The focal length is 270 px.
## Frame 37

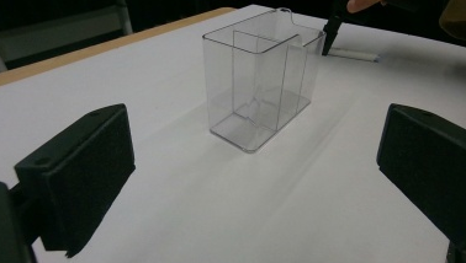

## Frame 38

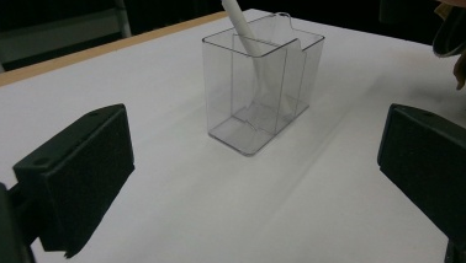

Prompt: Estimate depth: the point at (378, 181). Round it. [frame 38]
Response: Looks like 0.23 m.

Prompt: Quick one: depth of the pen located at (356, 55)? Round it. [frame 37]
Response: Close to 0.43 m.

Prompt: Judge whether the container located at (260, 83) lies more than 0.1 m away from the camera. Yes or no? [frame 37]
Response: Yes

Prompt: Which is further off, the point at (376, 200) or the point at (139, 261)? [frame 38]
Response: It's the point at (376, 200).

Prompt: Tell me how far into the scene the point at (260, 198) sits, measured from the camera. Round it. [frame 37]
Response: 0.22 m or so.

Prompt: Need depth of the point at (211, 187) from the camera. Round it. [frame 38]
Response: Roughly 0.23 m.

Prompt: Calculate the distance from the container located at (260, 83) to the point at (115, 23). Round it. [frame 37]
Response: About 1.92 m.

